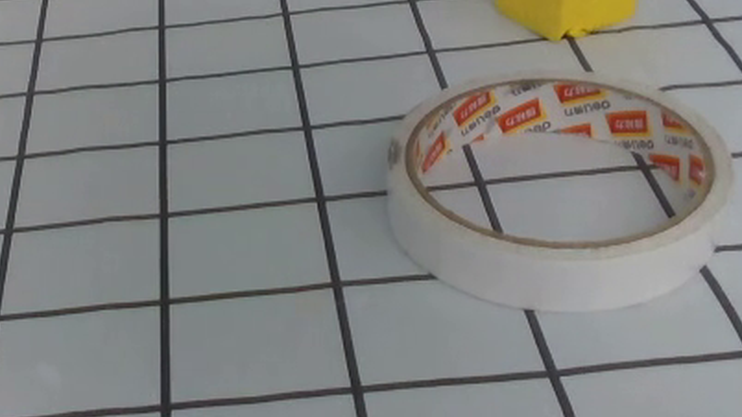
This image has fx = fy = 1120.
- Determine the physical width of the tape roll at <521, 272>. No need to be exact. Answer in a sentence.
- The tape roll at <521, 272> has a width of 9 cm.
